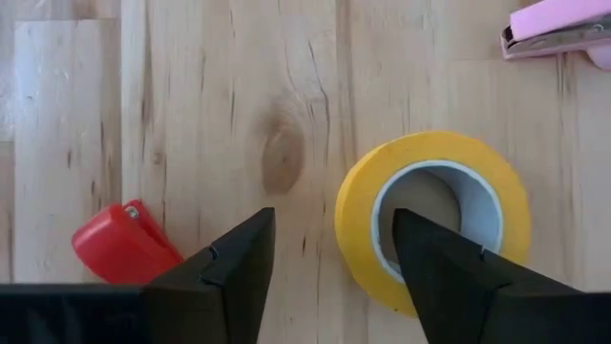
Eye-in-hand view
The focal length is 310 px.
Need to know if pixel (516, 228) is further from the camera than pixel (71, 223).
No.

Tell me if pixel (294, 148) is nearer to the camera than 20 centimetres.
Yes.

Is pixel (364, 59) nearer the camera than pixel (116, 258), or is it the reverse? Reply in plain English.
Pixel (116, 258) is the nearer one.

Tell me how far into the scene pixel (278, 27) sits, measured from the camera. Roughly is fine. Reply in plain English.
Maybe 13 centimetres.

